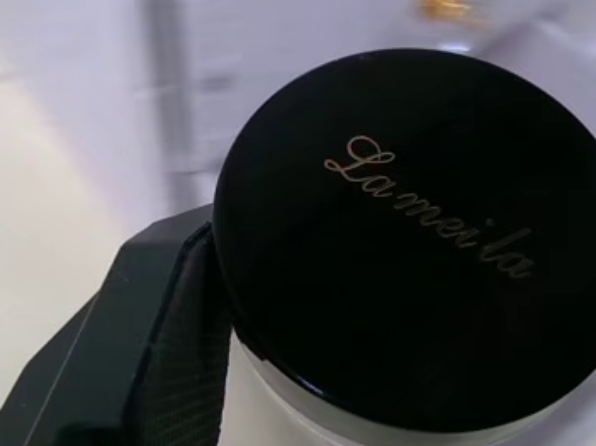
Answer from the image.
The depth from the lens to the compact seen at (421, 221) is 8.0 centimetres.
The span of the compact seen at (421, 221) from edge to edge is 5.2 centimetres.
